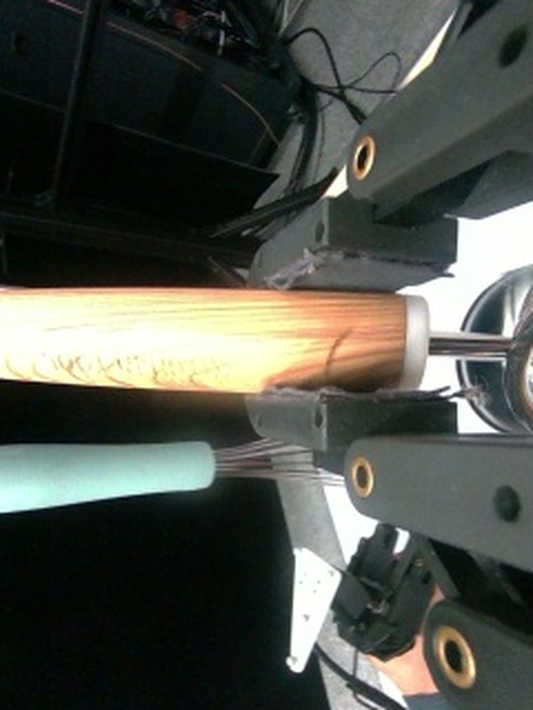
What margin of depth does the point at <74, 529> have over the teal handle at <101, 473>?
around 0.926 metres

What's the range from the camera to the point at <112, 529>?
around 1.150 metres

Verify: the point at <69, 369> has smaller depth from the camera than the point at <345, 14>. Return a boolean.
true

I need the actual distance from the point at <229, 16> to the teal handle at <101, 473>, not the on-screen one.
around 1.928 metres

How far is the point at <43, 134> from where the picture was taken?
around 1.396 metres

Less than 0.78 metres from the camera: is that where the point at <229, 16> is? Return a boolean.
false

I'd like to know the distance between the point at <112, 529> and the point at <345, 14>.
around 1.639 metres

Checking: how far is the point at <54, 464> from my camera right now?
around 0.169 metres

